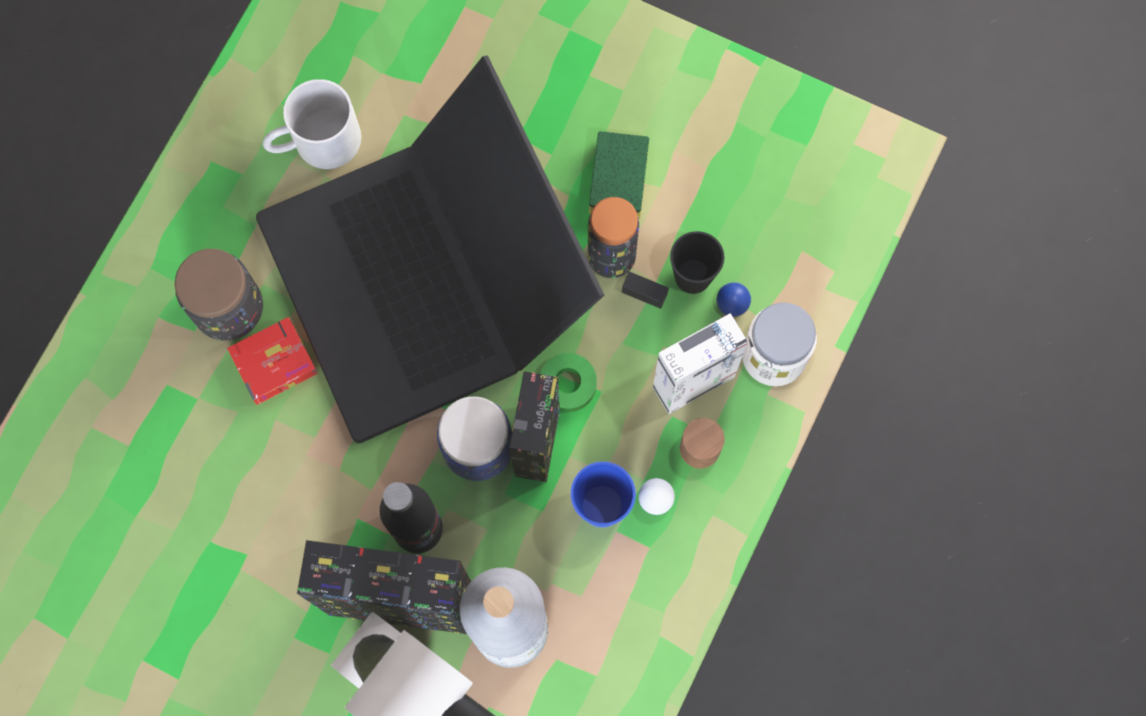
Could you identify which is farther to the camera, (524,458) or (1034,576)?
(1034,576)

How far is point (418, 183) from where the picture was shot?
209.3cm

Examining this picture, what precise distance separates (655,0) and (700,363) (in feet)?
4.282

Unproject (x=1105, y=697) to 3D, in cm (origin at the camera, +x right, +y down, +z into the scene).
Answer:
(86.0, 54.9, 269.0)

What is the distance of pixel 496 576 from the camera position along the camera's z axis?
1727 mm

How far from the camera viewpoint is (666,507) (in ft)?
6.463

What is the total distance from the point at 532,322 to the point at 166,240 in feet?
1.590

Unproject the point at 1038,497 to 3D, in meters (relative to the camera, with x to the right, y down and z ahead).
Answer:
(0.775, 0.232, 2.772)

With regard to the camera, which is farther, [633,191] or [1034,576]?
[1034,576]

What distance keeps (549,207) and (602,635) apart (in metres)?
0.508

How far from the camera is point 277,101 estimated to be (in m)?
2.135

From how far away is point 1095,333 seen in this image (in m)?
2.842

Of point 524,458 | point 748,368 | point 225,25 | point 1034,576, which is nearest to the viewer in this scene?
point 524,458

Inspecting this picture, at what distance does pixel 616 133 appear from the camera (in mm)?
2086

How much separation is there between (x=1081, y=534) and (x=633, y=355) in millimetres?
1084

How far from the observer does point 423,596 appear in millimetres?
1743

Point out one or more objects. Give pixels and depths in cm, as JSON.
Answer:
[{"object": "cup", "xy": [696, 260], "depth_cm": 207.4}, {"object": "jar", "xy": [612, 237], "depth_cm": 193.8}]

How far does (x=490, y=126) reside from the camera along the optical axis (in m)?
1.972
